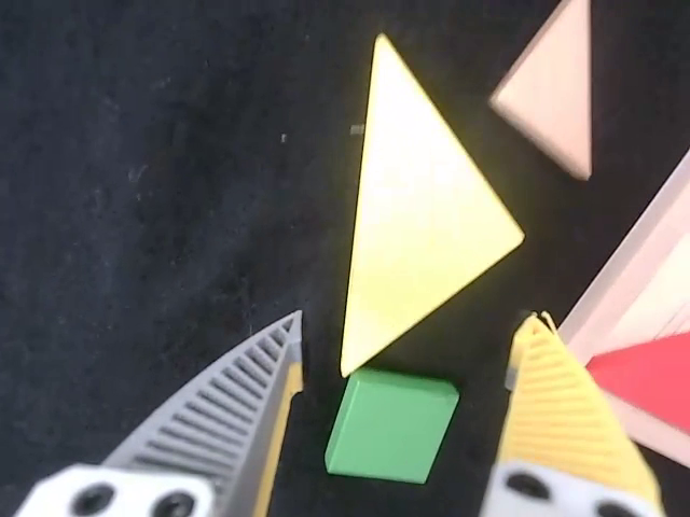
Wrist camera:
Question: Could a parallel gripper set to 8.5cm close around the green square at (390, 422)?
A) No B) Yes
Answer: B)

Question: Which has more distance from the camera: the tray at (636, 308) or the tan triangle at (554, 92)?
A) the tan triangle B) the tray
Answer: B)

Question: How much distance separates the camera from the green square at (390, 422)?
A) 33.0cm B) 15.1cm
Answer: B)

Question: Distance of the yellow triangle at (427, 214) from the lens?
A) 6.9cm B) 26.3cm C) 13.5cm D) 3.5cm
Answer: C)

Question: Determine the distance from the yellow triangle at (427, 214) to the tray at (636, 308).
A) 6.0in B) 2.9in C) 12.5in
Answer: B)

